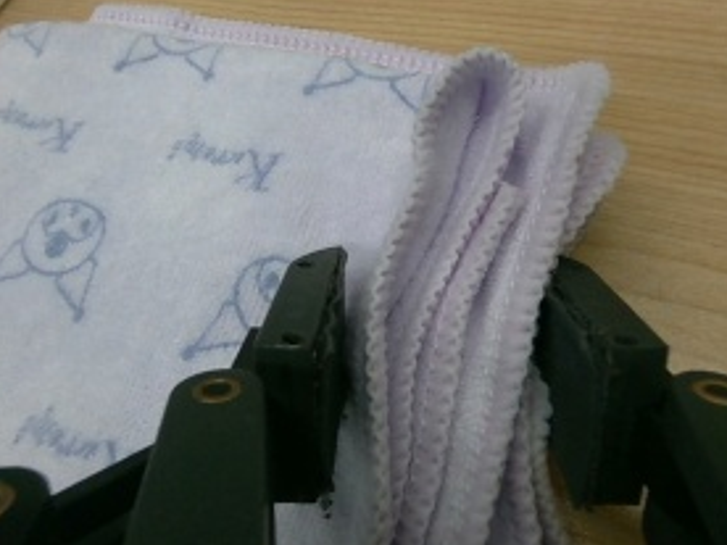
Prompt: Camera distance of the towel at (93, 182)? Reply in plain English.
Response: In camera coordinates, the towel at (93, 182) has a depth of 12.5 cm.

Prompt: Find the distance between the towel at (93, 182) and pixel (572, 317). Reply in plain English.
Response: A string stretched from the towel at (93, 182) to pixel (572, 317) would measure 10.3 cm.

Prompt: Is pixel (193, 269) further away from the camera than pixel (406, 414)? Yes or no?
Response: yes

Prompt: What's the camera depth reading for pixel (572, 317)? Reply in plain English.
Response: Pixel (572, 317) lies at roughly 7.1 cm from the camera.

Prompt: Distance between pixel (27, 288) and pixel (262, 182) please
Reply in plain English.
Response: The segment joining pixel (27, 288) and pixel (262, 182) has a length of 5.3 cm.

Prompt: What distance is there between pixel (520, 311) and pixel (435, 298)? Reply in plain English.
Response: Measured in 3D, the distance from pixel (520, 311) to pixel (435, 298) is 1.1 cm.

